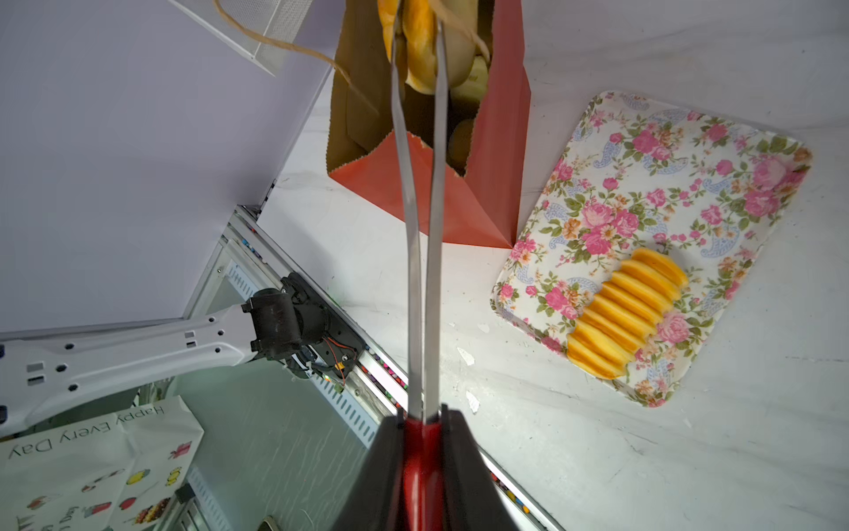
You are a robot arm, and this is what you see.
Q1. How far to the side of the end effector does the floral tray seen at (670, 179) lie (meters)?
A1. right by 0.288 m

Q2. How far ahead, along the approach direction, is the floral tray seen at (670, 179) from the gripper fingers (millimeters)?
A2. 287 mm

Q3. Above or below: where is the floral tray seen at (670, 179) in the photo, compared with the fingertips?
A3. above

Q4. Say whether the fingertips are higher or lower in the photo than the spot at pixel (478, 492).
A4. higher

